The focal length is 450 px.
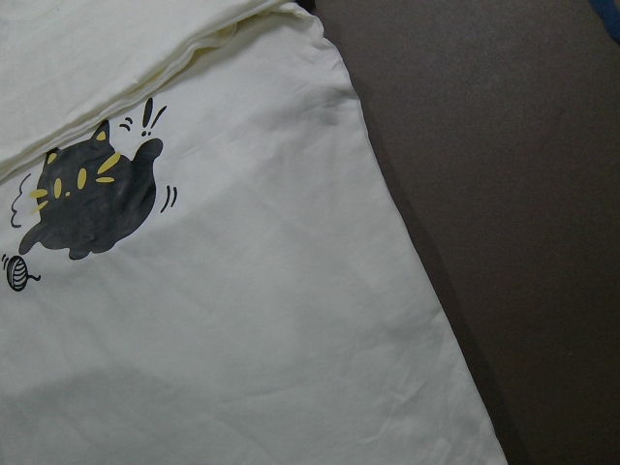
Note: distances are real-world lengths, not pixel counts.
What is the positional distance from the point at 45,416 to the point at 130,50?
307 mm

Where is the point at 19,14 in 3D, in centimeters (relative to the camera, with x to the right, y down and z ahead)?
(-31.8, -23.7, 48.6)

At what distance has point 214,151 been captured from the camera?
32.9 cm

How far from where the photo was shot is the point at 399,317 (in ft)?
0.823

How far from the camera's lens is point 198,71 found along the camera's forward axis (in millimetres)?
355

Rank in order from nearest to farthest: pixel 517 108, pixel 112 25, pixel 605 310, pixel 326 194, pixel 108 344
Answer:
pixel 605 310 < pixel 517 108 < pixel 326 194 < pixel 108 344 < pixel 112 25

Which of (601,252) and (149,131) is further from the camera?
(149,131)

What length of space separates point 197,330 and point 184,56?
210mm

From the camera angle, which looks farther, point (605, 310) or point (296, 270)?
point (296, 270)

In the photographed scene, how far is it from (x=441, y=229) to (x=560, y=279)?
65 mm

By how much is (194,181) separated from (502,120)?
0.211 meters

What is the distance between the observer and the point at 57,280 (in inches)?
14.36

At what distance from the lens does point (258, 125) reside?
319 millimetres

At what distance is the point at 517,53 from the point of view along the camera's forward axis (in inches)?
10.19

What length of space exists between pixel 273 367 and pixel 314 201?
10.7 centimetres

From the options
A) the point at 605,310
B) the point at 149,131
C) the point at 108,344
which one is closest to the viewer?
the point at 605,310

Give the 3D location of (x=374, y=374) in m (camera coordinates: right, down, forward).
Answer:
(0.035, 0.080, 0.251)

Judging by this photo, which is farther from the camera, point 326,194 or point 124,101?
point 124,101

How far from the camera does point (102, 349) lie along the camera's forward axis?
0.333m

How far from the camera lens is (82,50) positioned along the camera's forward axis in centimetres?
42.3

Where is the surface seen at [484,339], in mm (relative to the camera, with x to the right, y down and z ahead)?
(91, 57, 234)

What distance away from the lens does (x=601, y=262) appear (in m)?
0.220

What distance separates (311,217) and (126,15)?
0.281 metres
